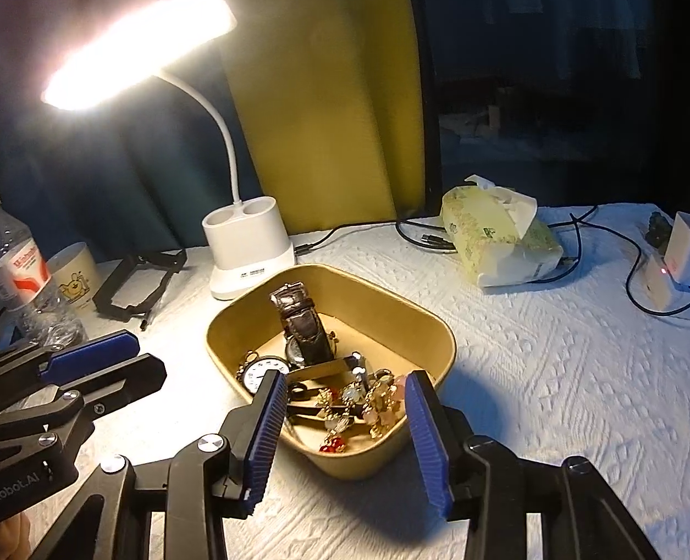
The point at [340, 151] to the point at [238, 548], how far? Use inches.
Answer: 14.8
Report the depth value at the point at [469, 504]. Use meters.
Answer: 0.061
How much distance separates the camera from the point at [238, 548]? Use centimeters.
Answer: 14.4
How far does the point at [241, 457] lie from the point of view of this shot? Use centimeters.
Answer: 7.2
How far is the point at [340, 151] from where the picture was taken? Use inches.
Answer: 14.2
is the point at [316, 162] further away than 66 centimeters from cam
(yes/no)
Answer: No.
